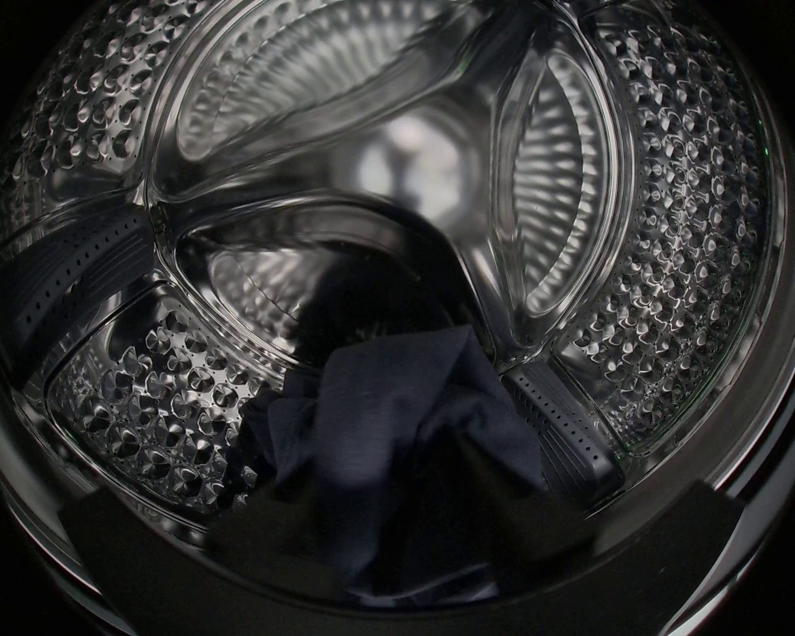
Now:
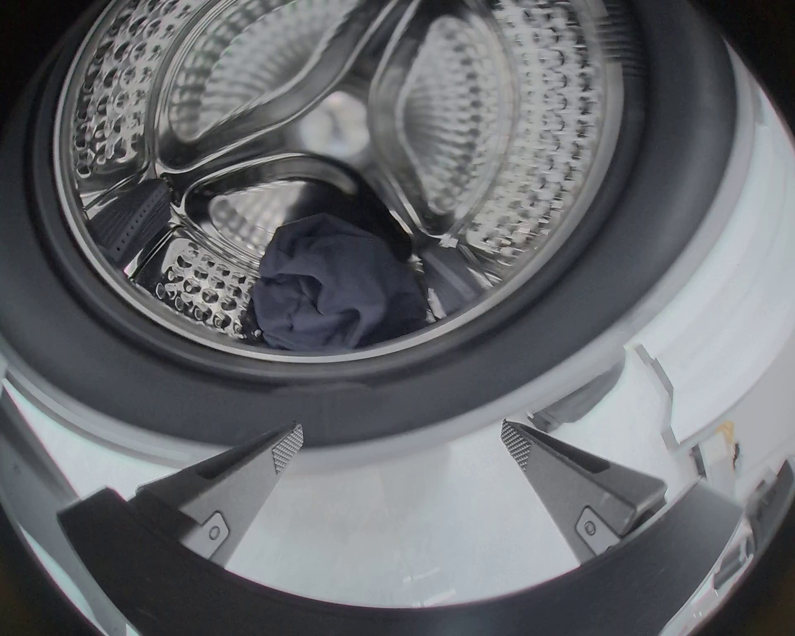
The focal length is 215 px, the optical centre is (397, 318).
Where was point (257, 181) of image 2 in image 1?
[284, 236]
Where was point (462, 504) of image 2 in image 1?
out of view
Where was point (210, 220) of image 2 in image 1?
[209, 281]
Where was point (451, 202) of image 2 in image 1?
[555, 300]
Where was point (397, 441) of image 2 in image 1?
out of view
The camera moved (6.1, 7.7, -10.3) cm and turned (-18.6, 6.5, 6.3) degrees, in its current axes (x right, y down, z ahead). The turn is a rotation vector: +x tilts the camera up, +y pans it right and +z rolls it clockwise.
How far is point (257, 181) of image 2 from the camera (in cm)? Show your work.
Match in image 1: (284, 236)
Lens distortion: too large to triangulate
Estimated depth ≈ 22.5 cm
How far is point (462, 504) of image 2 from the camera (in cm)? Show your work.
Match in image 1: out of view, so can't triangulate
Estimated depth ≈ 36.3 cm
